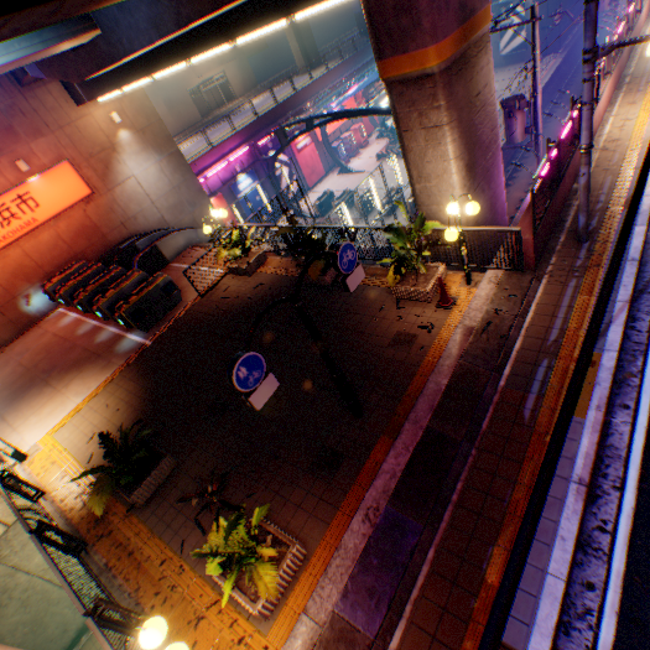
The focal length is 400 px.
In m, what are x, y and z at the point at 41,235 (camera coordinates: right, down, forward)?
(-12.18, -3.86, 17.84)

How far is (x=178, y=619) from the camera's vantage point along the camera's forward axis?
21.4ft

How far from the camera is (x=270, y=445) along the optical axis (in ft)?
27.4

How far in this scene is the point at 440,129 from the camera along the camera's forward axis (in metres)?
8.55

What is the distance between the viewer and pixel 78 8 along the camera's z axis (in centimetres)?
753

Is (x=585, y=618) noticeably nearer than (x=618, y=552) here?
Yes

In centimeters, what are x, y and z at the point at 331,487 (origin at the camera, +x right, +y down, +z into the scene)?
(13, 289, 713)

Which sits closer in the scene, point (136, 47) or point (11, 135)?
point (136, 47)

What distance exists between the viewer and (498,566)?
17.9 feet

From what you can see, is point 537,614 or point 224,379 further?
point 224,379

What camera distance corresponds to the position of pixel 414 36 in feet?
24.4

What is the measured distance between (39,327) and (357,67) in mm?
34700

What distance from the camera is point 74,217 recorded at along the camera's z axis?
18626 mm

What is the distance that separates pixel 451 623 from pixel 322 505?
2553 millimetres

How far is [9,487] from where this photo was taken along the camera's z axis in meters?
9.28

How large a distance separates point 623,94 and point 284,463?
17767mm

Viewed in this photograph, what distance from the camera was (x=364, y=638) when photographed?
5442 mm

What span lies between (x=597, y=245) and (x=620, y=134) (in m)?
6.19

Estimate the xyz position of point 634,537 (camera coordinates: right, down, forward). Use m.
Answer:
(4.26, 2.93, 5.24)

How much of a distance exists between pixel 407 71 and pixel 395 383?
6.45m

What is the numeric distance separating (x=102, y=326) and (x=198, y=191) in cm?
1063

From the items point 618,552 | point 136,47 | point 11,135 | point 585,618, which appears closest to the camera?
point 585,618

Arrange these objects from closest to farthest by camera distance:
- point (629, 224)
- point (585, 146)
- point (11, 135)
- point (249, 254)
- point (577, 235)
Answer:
1. point (629, 224)
2. point (585, 146)
3. point (577, 235)
4. point (249, 254)
5. point (11, 135)
